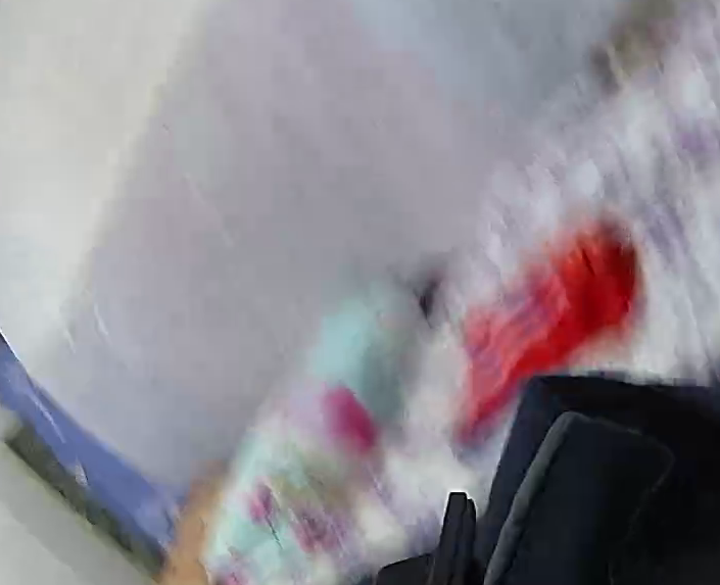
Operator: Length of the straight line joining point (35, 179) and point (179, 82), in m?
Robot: 0.461 metres.
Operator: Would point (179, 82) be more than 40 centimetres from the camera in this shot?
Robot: Yes.
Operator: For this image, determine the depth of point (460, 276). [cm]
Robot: 93.3 centimetres.
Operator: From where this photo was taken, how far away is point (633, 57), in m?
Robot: 0.643 metres.
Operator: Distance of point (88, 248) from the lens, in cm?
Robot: 121.2 centimetres.
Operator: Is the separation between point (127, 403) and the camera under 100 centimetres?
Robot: No.
